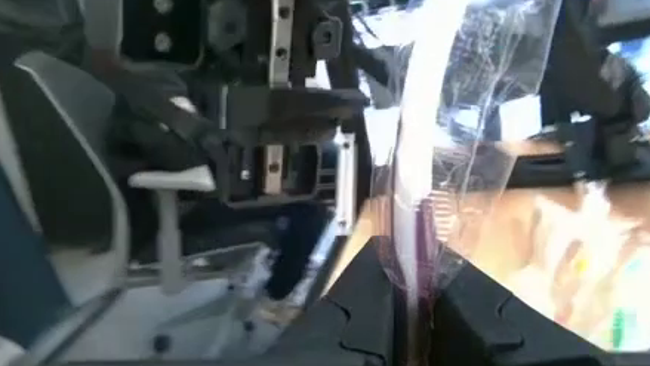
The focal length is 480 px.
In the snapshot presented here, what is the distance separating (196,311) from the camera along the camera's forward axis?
6.186 ft

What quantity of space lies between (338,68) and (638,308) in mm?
460

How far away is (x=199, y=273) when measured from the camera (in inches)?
57.67

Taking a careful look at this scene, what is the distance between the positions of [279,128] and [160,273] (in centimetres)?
124.2

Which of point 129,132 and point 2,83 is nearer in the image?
point 129,132

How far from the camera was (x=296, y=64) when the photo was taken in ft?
0.802

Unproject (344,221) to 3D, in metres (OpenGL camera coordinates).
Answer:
(0.029, -0.054, -0.681)

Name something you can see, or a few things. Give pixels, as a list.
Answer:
- wrapped toothbrush [464, 68]

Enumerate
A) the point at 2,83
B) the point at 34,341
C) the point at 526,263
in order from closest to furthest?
1. the point at 526,263
2. the point at 34,341
3. the point at 2,83

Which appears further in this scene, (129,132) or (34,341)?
(34,341)

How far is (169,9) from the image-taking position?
0.749ft

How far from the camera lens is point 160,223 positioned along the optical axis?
1.336 metres

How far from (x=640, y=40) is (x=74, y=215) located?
108.23 inches

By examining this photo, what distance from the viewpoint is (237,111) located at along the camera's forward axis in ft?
0.749

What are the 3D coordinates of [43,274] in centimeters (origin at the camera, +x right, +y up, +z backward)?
(-118.2, -38.6, -210.9)

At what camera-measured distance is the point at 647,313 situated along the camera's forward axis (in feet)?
1.376

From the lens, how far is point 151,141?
120.0cm

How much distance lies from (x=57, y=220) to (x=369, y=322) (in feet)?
10.092
